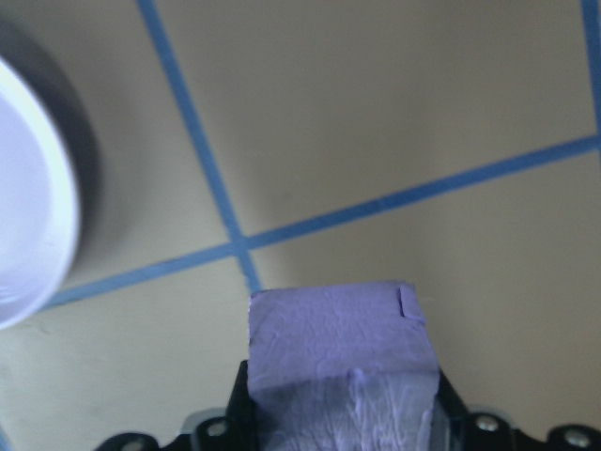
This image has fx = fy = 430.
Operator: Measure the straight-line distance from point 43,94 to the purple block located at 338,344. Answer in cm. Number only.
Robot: 24.2
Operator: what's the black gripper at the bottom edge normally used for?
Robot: grasping and holding objects
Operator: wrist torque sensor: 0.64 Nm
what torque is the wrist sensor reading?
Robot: The wrist torque sensor reads 0.64 Nm.
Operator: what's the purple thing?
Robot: a block-shaped item
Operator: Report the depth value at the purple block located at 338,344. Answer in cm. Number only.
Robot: 14.2
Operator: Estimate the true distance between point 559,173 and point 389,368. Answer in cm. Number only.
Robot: 20.8
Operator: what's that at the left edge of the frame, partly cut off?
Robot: It's a round, whitish dish or container with a pale rim.
